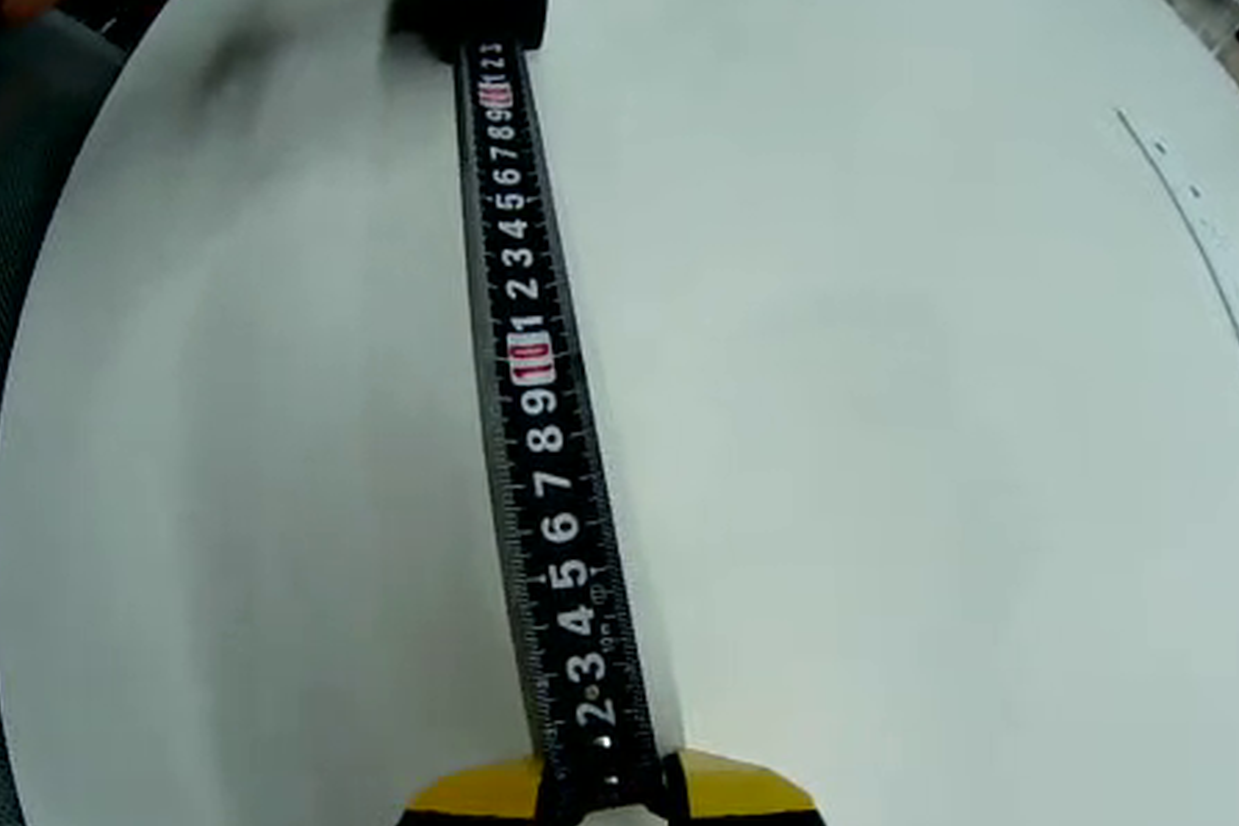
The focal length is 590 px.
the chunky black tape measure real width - 2.2 centimetres
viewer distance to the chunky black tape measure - 11.8 centimetres
